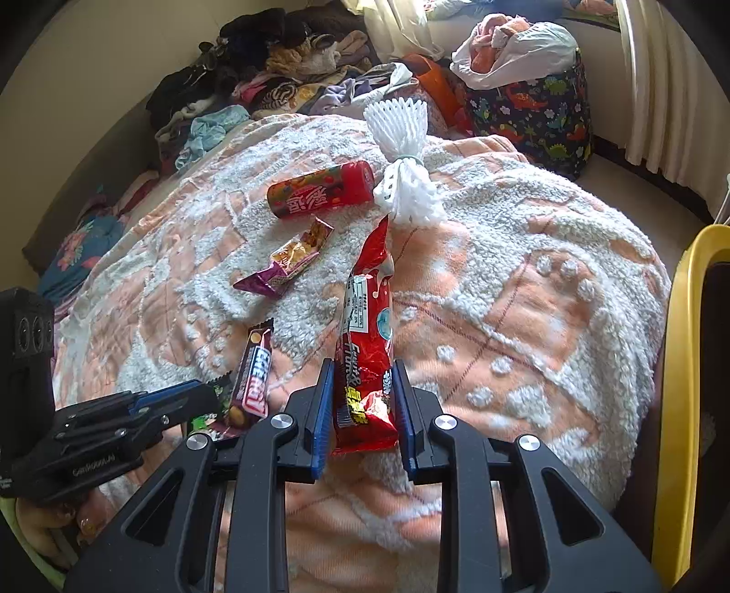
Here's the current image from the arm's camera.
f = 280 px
Out of the dinosaur-print bag at (534, 113) and the spot at pixel (546, 245), the one further from the camera is the dinosaur-print bag at (534, 113).
The red tube at (320, 190) sits 20.9 cm from the camera.
Along the camera's viewing axis, the brown bar wrapper at (256, 378) is 13.6 cm out.
The image puts the purple-yellow wrapper at (287, 264) at a depth of 19.0 cm.
